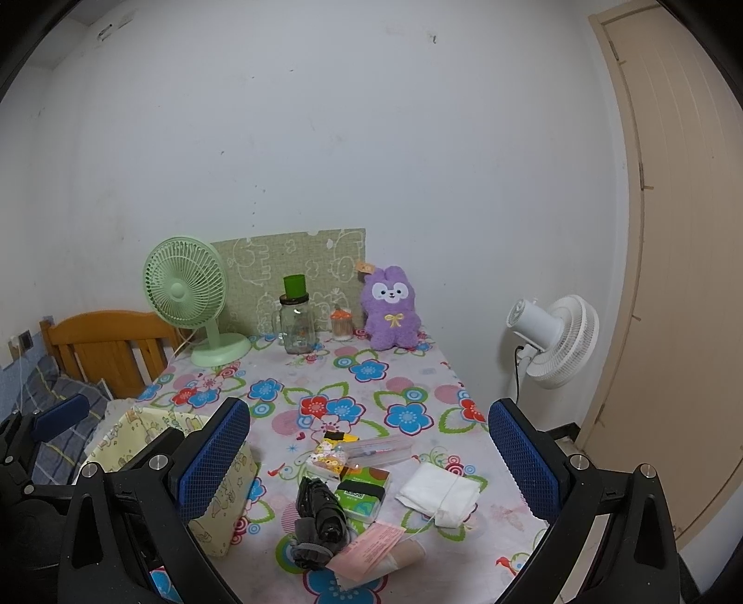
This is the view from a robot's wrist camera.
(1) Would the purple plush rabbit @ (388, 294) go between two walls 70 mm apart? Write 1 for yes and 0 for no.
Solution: 0
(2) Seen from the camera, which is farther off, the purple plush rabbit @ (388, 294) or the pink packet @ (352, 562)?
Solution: The purple plush rabbit
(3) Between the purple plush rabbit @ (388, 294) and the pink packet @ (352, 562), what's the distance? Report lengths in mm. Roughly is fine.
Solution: 586 mm
